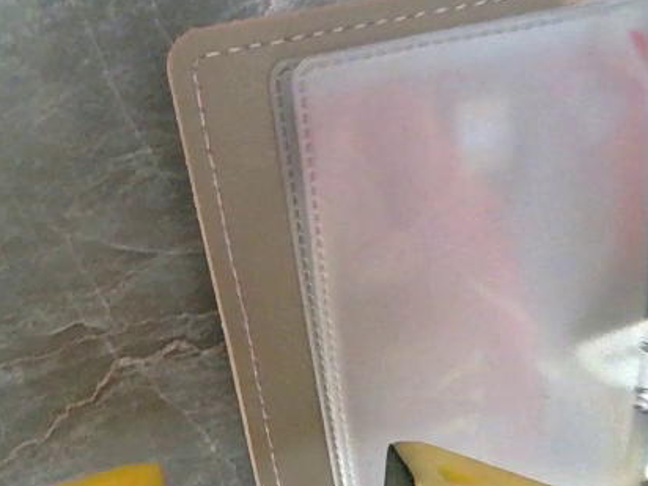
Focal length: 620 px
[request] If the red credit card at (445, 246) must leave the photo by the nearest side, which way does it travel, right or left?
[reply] Right
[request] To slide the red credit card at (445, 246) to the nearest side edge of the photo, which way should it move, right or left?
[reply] Right
